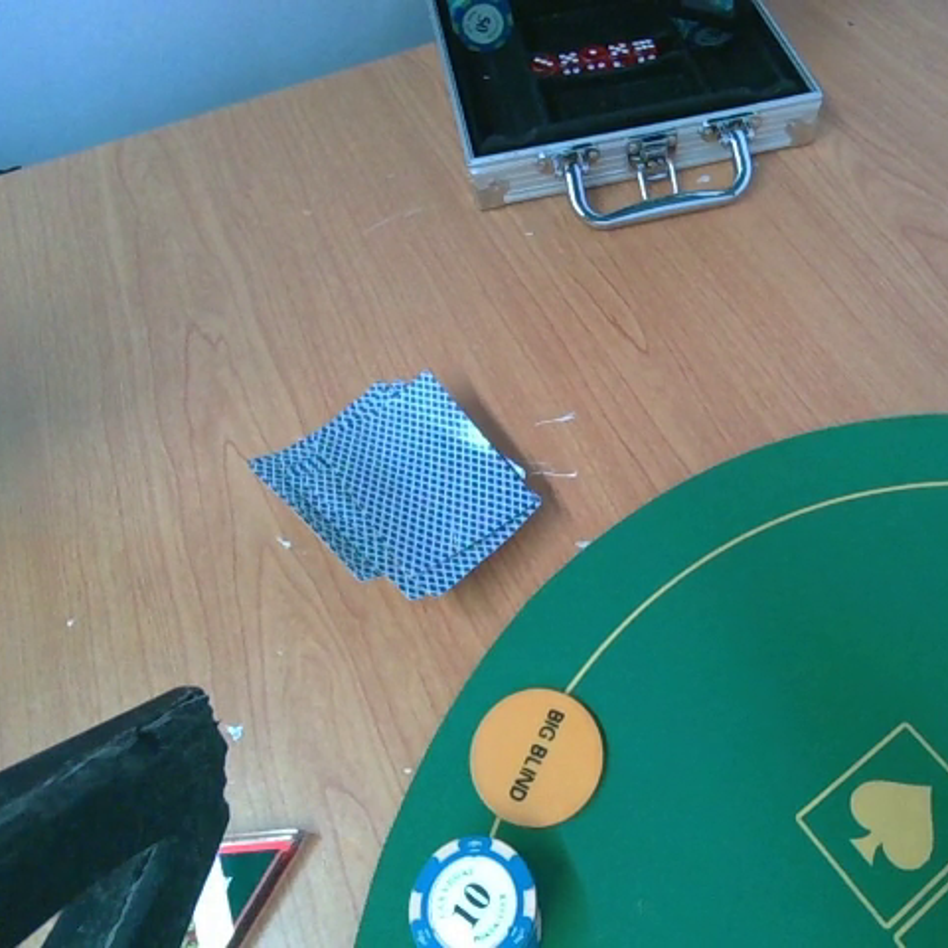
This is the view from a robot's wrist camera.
Considering only the image's vertical axis, the way the blue-and-white round plastic chip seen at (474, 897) lies from the case handle is down.
In the image, the sideways direction toward the case handle for the gripper is right.
Distance to the camera of the blue-and-white round plastic chip, compared with the case handle: closer.
From the camera's view, the blue-and-white round plastic chip is located, with respect to the hand, on the left.
